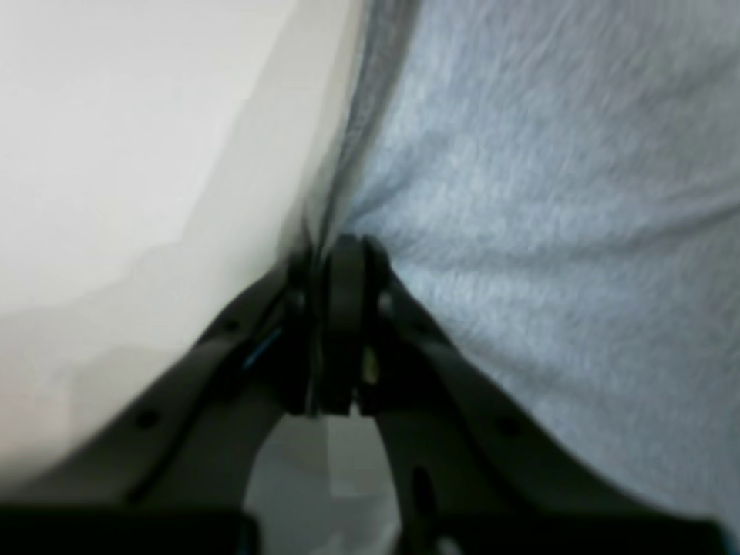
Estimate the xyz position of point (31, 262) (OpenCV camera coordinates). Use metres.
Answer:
(-0.095, -0.004, 0.110)

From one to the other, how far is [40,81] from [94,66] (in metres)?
0.014

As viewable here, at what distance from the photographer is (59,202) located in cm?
11.1

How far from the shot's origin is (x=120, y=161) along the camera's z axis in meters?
0.117

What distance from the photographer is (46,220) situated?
4.34 inches

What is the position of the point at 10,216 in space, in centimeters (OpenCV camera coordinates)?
(-9.8, -1.6, 10.6)

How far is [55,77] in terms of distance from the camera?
0.105m

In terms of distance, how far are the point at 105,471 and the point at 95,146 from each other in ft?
0.323

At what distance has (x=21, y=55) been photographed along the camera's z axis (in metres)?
0.101

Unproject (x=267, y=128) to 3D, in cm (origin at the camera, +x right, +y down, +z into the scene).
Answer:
(-3.4, -4.9, 13.6)

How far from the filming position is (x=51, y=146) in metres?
0.108

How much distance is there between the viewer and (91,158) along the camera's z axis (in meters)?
0.113

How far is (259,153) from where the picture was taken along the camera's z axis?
0.136 metres

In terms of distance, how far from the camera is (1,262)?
10.6cm
